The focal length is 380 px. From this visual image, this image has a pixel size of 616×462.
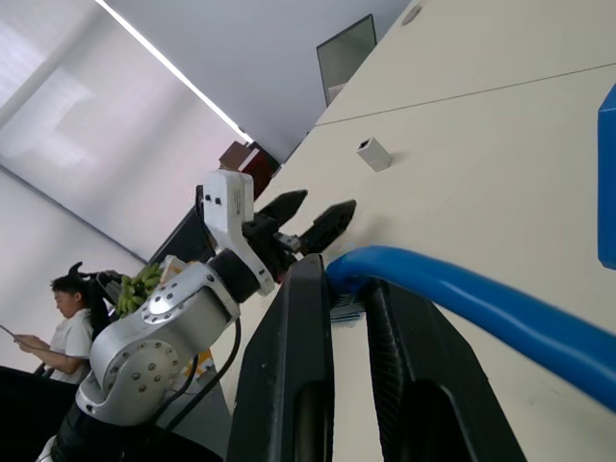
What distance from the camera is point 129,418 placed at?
276 millimetres

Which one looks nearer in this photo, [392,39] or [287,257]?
[287,257]

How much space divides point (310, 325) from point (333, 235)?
0.28 m

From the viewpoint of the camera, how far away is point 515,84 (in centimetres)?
33.3

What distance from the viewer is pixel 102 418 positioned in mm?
270

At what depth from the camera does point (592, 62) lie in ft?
0.92

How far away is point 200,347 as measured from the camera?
29.6cm

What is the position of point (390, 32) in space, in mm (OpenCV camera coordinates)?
(165, -379, 720)

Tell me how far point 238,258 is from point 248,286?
0.03 m

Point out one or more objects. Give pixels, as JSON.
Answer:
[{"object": "person", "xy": [64, 323]}, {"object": "cable", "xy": [453, 294]}]

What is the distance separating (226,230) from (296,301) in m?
0.23

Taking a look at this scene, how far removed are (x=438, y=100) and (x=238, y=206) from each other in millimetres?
271

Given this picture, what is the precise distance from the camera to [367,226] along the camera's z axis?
37.8 cm

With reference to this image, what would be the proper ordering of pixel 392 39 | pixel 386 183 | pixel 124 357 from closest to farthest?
pixel 124 357, pixel 386 183, pixel 392 39

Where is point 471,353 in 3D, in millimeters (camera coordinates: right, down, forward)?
(28, 21, 64)

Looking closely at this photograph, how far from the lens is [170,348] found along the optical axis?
0.922 feet

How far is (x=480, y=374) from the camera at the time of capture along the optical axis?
0.06 m

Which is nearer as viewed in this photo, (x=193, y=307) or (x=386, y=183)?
(x=193, y=307)
